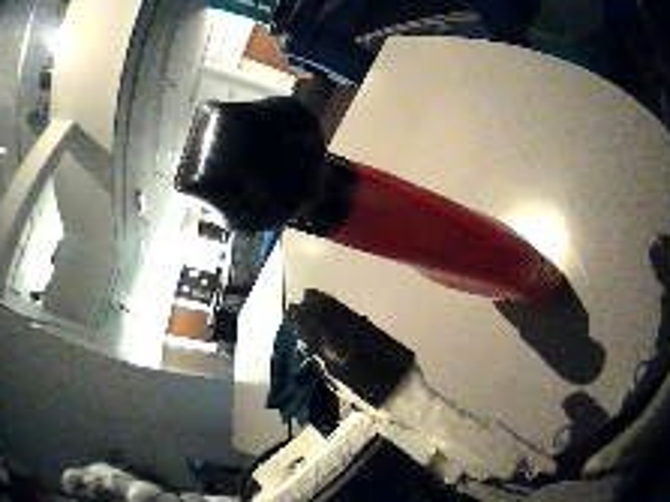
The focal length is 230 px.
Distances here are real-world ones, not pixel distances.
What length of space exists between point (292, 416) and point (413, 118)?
66.4cm

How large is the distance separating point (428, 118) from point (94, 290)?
509.4 cm

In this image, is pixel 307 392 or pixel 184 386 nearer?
pixel 307 392

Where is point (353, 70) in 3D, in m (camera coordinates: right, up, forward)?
(0.273, 1.987, 2.095)

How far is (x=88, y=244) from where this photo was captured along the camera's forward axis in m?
2.364

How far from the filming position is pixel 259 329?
0.934m

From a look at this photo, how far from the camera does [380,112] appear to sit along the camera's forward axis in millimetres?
486

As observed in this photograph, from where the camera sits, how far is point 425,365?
272mm

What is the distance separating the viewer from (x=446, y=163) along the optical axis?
308mm

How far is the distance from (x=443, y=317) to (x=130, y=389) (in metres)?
2.503

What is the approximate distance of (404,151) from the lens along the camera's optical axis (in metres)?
0.395

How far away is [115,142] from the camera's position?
219.1 centimetres

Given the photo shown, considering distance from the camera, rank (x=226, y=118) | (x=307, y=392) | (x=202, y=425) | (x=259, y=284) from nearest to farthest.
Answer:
(x=226, y=118)
(x=307, y=392)
(x=259, y=284)
(x=202, y=425)

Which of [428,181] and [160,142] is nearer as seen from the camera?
[428,181]

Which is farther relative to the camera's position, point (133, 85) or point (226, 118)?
point (133, 85)

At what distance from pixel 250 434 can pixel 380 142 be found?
1.097 meters

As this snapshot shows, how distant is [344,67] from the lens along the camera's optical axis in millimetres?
2053

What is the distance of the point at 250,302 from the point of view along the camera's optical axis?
1217mm

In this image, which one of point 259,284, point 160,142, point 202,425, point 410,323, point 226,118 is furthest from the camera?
point 160,142

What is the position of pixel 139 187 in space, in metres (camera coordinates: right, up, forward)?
(-3.787, 1.212, 3.331)

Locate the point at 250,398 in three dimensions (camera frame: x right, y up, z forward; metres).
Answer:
(-0.332, -0.634, 0.825)

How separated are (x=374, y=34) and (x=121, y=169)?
13.488 ft

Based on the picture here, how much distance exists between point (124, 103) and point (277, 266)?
371.8cm
